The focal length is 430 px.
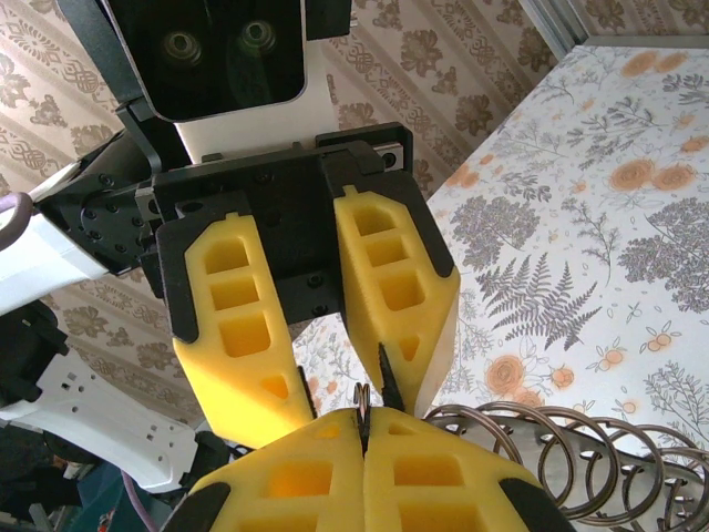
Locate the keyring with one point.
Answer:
(553, 442)

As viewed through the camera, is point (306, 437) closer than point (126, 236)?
Yes

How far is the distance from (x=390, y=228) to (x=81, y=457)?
0.471 m

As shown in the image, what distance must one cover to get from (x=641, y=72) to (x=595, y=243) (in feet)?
0.806

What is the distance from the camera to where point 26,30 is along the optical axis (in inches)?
21.74

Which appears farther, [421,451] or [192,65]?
[192,65]

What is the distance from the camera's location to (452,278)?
11.3cm

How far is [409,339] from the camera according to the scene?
0.103m

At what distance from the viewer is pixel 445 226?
2.057 ft

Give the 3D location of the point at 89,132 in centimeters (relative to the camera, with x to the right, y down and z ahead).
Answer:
(-38.9, -19.3, 61.9)

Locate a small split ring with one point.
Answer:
(361, 397)

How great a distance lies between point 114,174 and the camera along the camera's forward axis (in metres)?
0.218

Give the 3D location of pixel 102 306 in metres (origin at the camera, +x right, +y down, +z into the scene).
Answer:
(-0.444, 0.071, 0.746)

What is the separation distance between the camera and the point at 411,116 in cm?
70.3

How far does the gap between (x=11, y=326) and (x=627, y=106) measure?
664 millimetres

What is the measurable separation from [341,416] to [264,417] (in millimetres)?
19

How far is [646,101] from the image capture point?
47.4cm

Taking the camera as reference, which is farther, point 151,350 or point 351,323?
point 151,350

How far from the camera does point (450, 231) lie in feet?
2.010
